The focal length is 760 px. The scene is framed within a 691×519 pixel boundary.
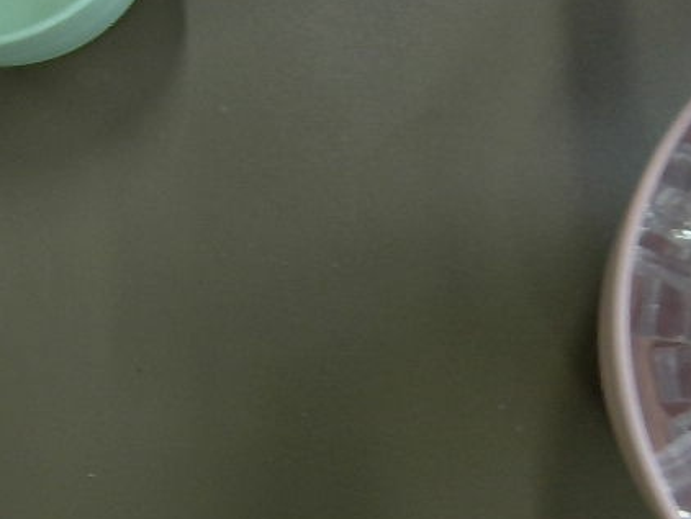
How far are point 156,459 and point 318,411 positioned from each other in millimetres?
66

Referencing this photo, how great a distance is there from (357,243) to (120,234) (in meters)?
0.096

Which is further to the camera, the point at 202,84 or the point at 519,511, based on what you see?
the point at 202,84

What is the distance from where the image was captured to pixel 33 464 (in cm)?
28.9

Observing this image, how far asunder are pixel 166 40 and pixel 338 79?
0.074 meters

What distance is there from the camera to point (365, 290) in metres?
0.299

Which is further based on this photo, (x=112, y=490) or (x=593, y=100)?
(x=593, y=100)

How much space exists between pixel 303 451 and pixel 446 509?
59mm

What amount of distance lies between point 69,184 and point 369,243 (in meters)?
0.124

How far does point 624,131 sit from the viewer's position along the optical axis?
30.7 centimetres

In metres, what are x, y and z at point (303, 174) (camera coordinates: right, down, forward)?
(-0.017, -0.034, 0.308)

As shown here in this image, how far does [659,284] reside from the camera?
0.265 m

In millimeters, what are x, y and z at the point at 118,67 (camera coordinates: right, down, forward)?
(-94, -79, 317)

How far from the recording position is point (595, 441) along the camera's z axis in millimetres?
286

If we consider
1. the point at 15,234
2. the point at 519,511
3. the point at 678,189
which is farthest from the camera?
the point at 15,234

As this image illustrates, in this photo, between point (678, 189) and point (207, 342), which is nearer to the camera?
point (678, 189)

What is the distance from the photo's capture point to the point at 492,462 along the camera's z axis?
28.6 centimetres

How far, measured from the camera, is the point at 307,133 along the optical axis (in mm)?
311

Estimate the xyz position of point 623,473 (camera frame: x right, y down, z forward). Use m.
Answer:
(0.105, 0.081, 0.284)

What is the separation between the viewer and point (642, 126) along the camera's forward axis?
308mm

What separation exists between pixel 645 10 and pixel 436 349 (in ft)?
0.534

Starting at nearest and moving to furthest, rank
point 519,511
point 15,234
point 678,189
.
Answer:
point 678,189 < point 519,511 < point 15,234

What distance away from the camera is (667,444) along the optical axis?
25.5cm
